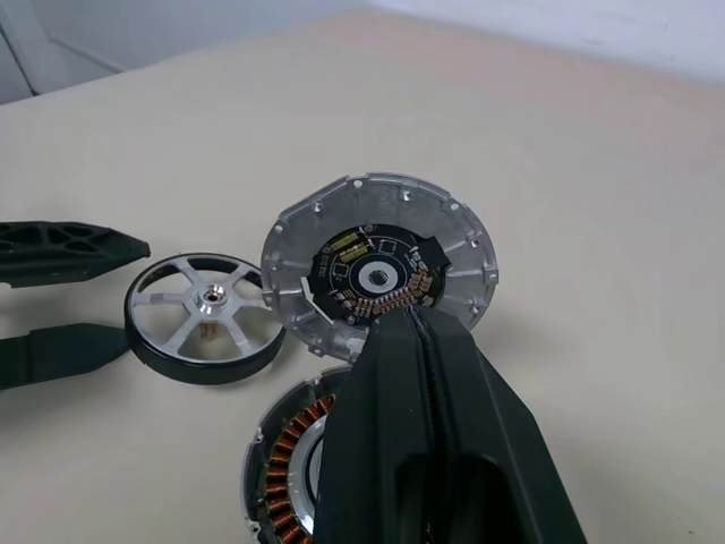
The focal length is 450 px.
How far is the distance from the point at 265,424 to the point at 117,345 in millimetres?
110

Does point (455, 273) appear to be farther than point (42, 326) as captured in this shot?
No

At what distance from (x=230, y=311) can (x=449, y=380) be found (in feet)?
0.583

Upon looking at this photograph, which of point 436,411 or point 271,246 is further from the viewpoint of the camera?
point 271,246

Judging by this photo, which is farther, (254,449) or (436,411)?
(254,449)

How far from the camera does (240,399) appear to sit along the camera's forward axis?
0.222 m

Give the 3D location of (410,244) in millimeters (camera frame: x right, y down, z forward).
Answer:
(19, -10, 162)

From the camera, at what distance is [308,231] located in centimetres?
15.9

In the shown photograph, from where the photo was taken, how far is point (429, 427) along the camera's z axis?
63mm

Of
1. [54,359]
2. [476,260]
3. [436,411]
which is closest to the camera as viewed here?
[436,411]

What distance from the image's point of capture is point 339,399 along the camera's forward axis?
69 mm

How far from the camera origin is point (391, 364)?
2.79 inches

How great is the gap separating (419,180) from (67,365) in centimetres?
19.9

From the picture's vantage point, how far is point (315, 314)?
18.0 cm

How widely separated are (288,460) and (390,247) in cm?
9.4

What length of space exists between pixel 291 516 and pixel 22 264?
164 mm

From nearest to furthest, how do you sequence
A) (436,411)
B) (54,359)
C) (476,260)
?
(436,411)
(476,260)
(54,359)

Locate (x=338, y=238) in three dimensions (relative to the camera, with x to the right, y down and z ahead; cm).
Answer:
(-0.7, -1.2, 16.2)

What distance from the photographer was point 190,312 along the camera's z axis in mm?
221

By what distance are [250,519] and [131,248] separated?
6.05 inches

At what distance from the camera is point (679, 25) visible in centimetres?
52.8

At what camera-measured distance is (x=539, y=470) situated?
5.9cm

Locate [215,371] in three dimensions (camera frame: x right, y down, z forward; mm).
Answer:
(-66, 47, 208)
